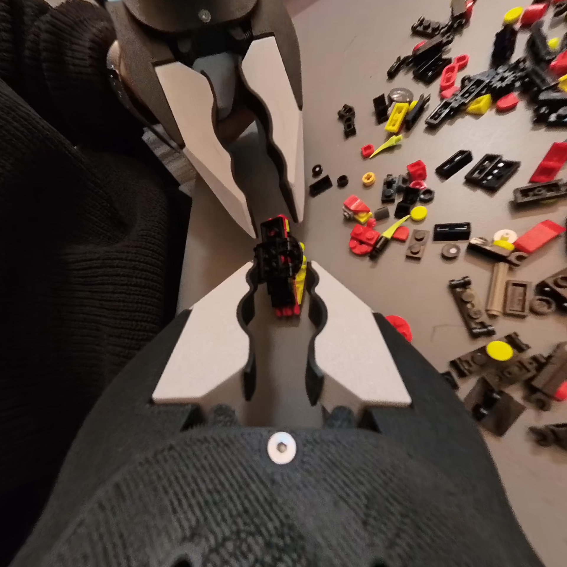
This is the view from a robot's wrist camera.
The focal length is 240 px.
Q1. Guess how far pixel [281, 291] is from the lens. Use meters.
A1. Approximately 0.146 m

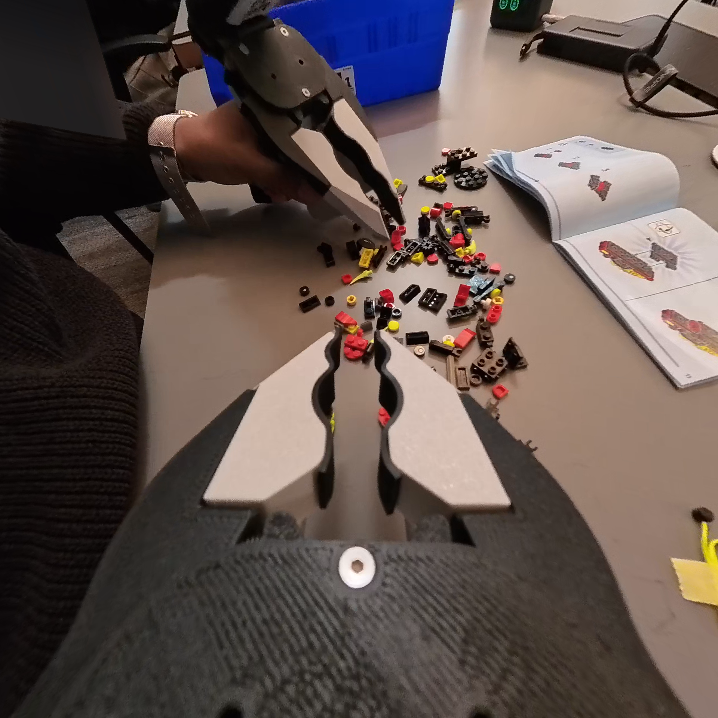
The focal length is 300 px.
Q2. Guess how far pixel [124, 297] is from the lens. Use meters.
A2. Approximately 1.342 m

